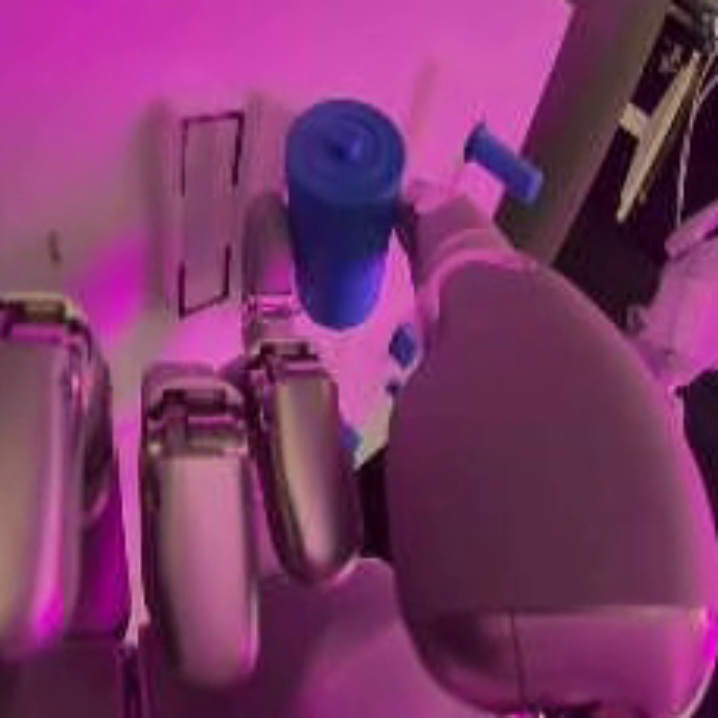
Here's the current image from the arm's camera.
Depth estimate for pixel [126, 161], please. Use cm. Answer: approx. 10.2 cm
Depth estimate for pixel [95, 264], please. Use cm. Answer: approx. 11.1 cm
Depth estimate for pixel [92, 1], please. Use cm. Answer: approx. 7.3 cm
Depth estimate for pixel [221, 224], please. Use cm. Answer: approx. 12.6 cm
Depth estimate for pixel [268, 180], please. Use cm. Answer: approx. 12.8 cm
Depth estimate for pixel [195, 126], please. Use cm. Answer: approx. 10.0 cm
